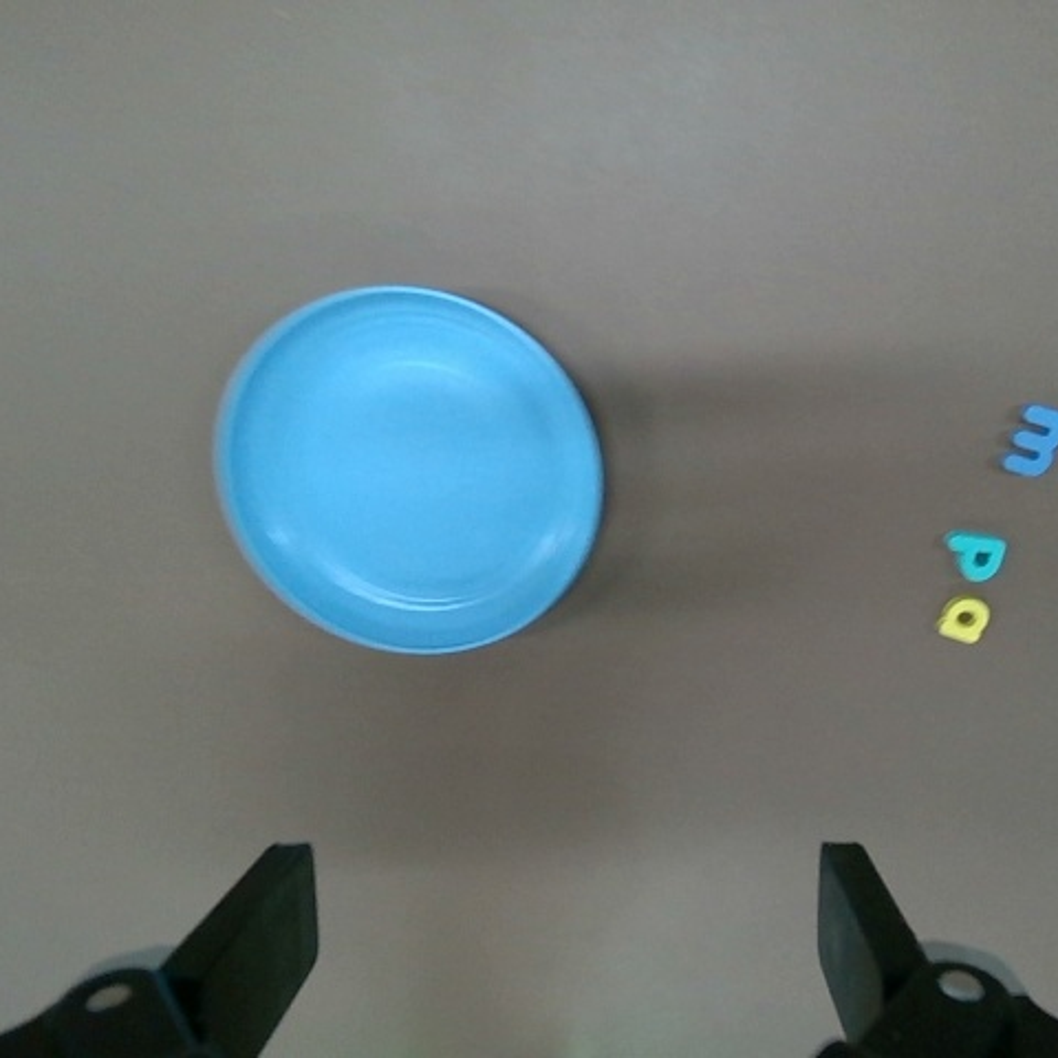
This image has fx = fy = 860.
**Question:** How wide is the blue plate, so I know how far to open the claw?
A: 9.4cm
B: 41.7cm
C: 88.1cm
D: 19.8cm
**Answer:** D

